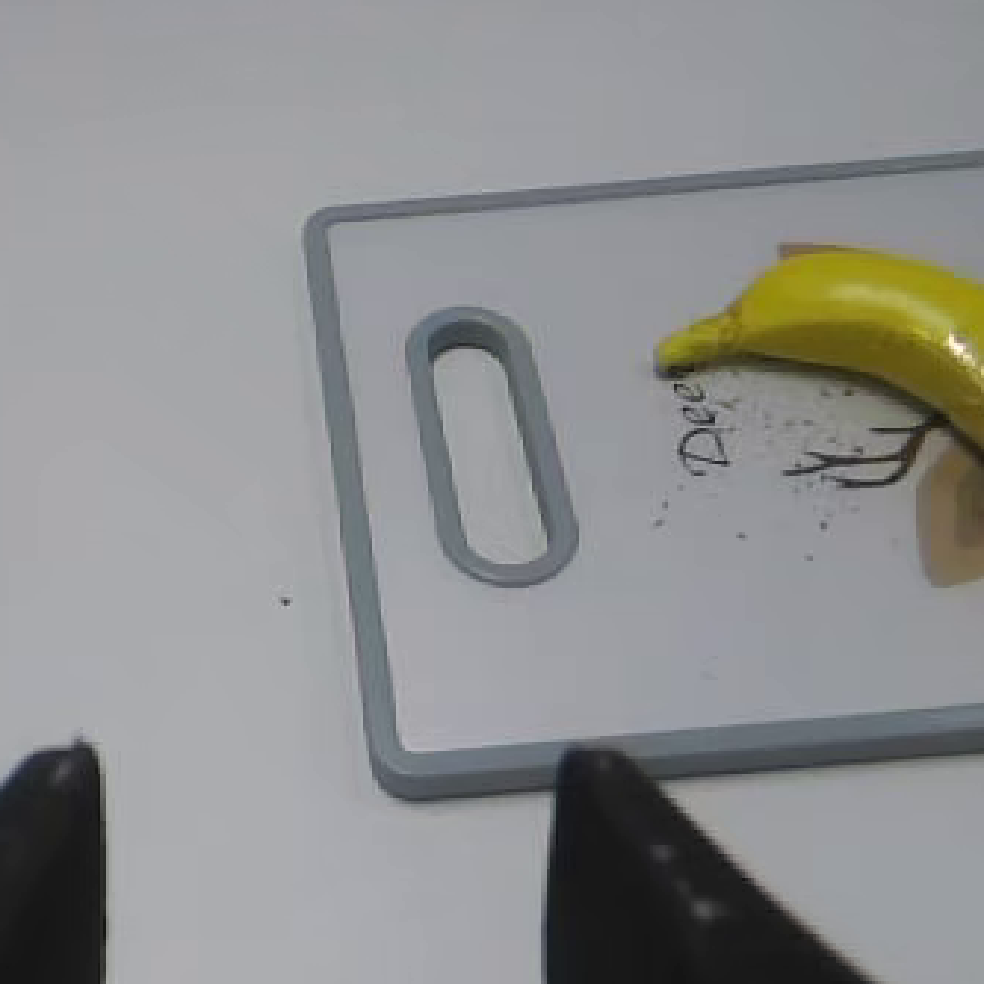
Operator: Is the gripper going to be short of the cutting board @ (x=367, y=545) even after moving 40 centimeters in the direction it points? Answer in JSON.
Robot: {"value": false}
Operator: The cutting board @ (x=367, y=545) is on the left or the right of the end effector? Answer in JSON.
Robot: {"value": "right"}
